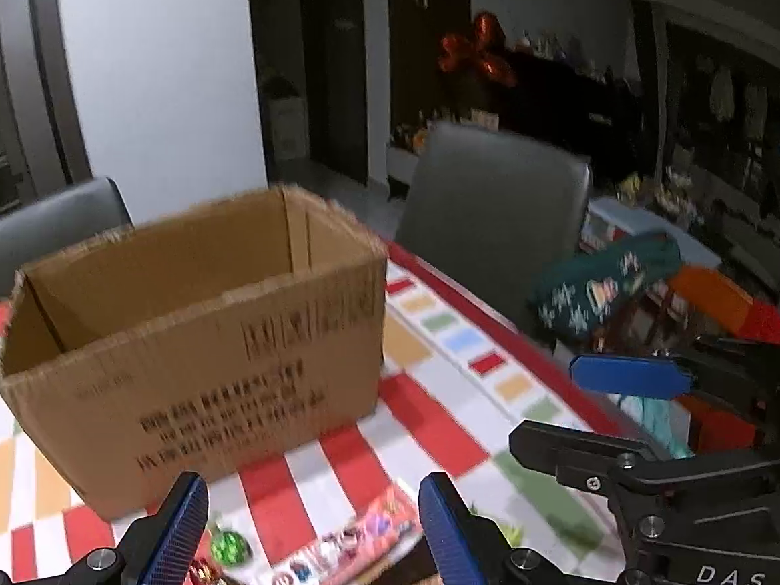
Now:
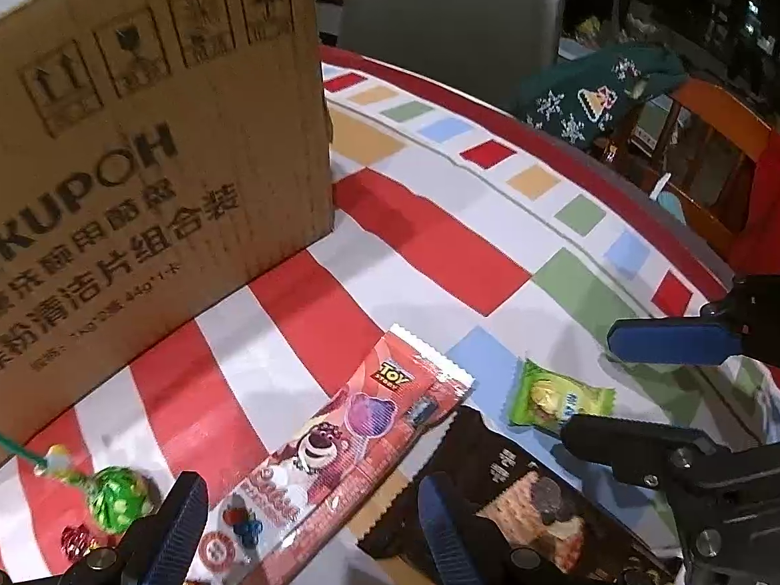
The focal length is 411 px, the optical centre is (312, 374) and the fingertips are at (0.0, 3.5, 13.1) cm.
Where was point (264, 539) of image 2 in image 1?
[310, 580]
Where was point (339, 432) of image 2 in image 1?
[359, 531]
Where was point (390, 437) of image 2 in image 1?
[386, 538]
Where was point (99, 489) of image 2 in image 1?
[222, 539]
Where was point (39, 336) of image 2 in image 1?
[201, 448]
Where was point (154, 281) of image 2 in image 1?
[271, 432]
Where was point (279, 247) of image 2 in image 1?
[341, 421]
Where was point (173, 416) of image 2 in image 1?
[264, 509]
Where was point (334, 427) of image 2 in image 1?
[357, 528]
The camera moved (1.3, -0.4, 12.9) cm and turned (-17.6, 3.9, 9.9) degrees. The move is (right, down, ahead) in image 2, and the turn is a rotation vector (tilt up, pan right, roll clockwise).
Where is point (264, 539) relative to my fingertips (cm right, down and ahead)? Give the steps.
Match in image 1: (310, 580)
Lens distortion: too large to triangulate
Depth by eye ≈ 12.6 cm
Right of the camera ≈ -1.6 cm
Down from the camera ≈ 5.4 cm
From the fingertips = (right, down, depth) - fingertips = (-1.6, 5.4, 12.6) - (0.0, 3.5, 13.1) = (-1.6, 1.9, -0.5) cm
Between the fingers? maybe
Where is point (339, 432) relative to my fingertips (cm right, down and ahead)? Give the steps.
Match in image 1: (359, 531)
Lens distortion: too large to triangulate
Depth by eye ≈ 13.9 cm
Right of the camera = (x - centre x) × depth / focal length = (339 - 312) × 13.9 / 411 = 0.9 cm
Down from the camera = (y - centre y) × depth / focal length = (432 - 374) × 13.9 / 411 = 2.0 cm
From the fingertips = (right, down, depth) - fingertips = (0.9, 2.0, 13.9) - (0.0, 3.5, 13.1) = (0.9, -1.5, 0.8) cm
Between the fingers? maybe
